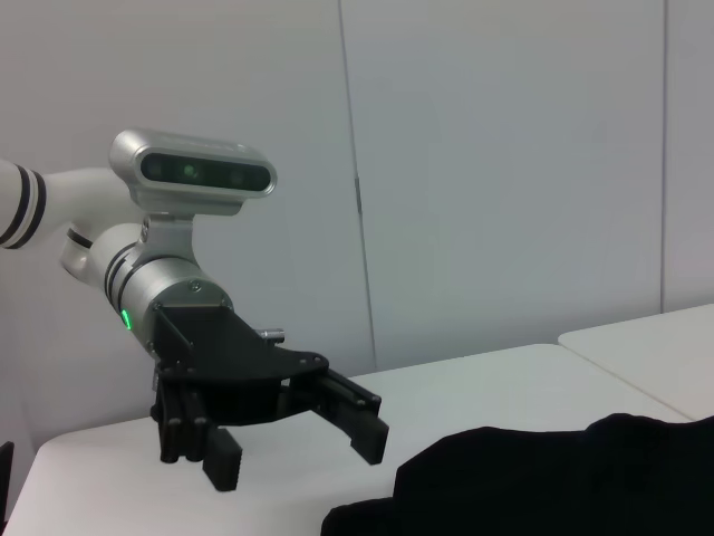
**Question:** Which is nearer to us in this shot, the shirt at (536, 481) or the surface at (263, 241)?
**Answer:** The shirt at (536, 481)

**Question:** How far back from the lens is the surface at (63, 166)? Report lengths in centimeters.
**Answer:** 71.4 cm

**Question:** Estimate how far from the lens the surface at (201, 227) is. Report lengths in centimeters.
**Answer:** 76.7 cm

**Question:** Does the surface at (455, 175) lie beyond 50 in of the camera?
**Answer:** No

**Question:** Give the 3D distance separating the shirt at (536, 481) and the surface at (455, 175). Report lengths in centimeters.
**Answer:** 40.4 cm

